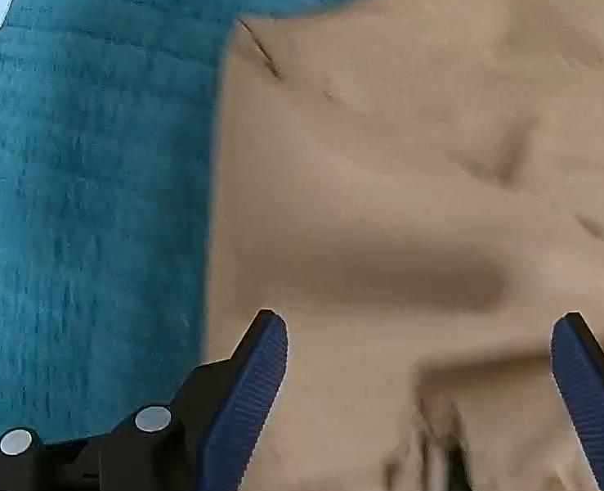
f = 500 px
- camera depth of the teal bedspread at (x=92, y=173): 18.6 cm
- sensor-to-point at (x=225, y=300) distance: 17.2 cm
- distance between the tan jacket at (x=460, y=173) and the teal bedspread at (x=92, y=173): 14.0 cm
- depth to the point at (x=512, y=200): 15.7 cm
